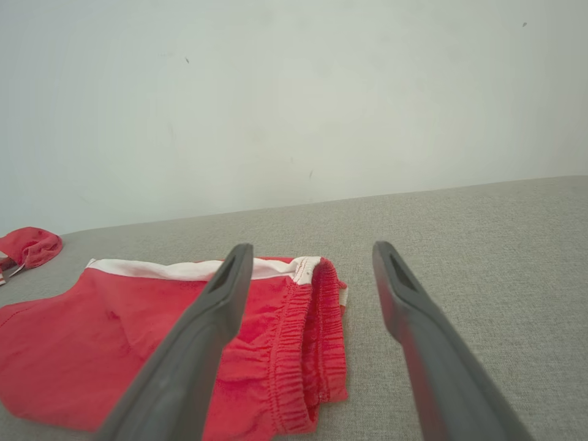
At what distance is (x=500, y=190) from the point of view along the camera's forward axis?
1.248 feet

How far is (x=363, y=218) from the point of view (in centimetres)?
37.6

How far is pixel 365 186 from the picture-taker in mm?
608

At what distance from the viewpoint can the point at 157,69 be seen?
61.6cm

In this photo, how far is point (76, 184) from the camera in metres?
0.78

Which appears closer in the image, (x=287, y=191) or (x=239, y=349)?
(x=239, y=349)

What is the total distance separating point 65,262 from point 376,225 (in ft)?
1.48

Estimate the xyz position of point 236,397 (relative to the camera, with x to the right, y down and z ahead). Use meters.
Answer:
(-0.034, 0.103, 0.171)

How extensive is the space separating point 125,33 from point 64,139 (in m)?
0.30

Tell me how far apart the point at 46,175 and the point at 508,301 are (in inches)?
38.75

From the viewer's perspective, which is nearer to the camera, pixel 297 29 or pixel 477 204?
pixel 477 204

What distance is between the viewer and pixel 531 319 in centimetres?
19.0

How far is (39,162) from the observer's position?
30.76 inches

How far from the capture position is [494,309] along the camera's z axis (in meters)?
0.20

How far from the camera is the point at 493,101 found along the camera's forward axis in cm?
49.2

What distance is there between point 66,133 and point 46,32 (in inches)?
7.80

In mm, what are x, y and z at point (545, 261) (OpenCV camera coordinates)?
(219, 35, 234)

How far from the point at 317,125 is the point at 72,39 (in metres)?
0.51

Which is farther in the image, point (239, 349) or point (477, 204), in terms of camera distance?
point (477, 204)

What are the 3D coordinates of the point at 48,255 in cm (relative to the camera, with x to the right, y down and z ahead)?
(-38.1, 5.5, 49.3)

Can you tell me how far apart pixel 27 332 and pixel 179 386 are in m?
0.31

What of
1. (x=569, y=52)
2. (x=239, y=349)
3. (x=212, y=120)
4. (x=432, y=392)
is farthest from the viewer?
(x=212, y=120)

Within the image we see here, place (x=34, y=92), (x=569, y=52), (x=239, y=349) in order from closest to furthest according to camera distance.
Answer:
(x=239, y=349), (x=569, y=52), (x=34, y=92)
